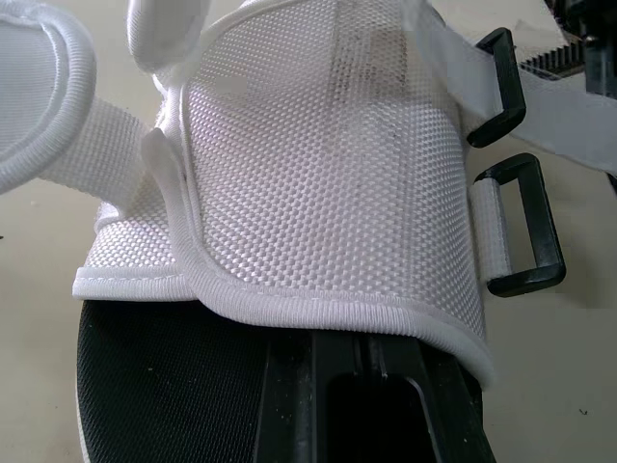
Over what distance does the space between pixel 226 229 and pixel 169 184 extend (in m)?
0.02

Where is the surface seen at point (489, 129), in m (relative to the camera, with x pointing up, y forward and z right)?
(0.031, 0.113, 0.054)

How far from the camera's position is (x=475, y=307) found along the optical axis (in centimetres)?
7.8

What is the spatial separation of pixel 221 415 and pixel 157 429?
0.01 m

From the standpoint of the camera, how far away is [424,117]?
90 millimetres

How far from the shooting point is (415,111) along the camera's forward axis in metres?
0.09

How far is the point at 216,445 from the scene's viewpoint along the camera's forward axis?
0.250 ft

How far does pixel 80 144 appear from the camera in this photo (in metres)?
0.08

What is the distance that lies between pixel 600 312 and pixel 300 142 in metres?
0.13

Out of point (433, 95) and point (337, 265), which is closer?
point (337, 265)

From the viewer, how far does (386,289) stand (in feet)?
0.21

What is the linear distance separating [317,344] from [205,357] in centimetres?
3.6

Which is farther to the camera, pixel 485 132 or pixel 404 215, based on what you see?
pixel 485 132

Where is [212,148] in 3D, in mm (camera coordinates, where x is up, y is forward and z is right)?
(19, 87, -23)

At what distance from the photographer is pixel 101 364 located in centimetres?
8.5

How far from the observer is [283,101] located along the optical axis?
8.9cm

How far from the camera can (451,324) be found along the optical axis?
68mm

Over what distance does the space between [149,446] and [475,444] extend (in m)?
0.06

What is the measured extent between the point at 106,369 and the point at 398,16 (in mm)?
112

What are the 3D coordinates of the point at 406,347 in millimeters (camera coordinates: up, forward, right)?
(-19, 62, 16)
